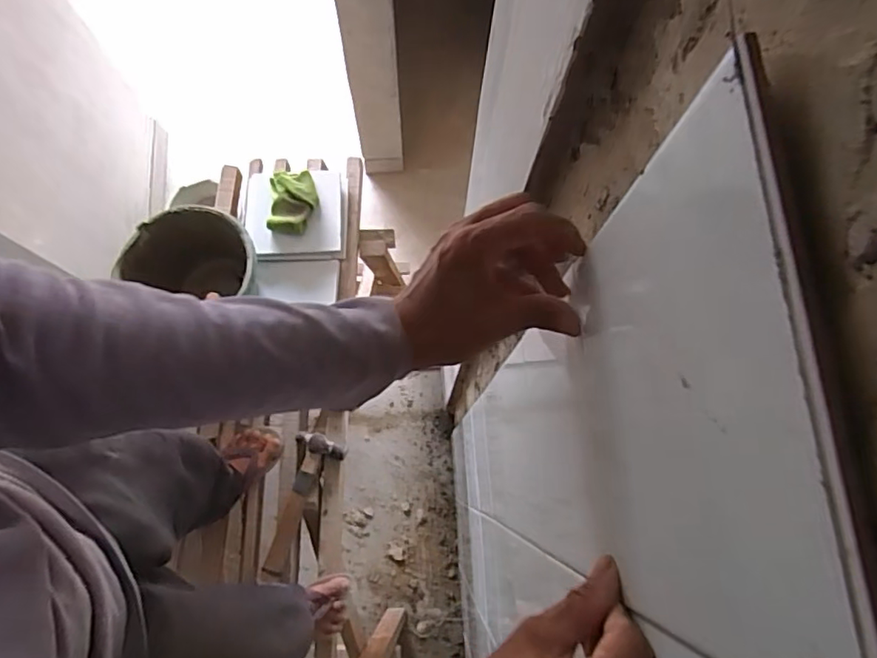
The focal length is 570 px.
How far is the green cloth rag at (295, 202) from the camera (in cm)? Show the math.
Edge pixels: (291, 172), (291, 235)
Real span across the line of sight ≈ 14.0 cm
Span in the image = 235 - 172 = 63 px
Distance from the camera = focal length * real span / span in the image = 570 * 14.0 / 63 = 126.7 cm
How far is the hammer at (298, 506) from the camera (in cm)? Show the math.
Edge pixels: (317, 432), (278, 578)
Real span across the line of sight ≈ 30.4 cm
Span in the image = sqrt((317 - 278)^2 + (578 - 432)^2) = 151 px
Distance from the camera = focal length * real span / span in the image = 570 * 30.4 / 151 = 114.8 cm
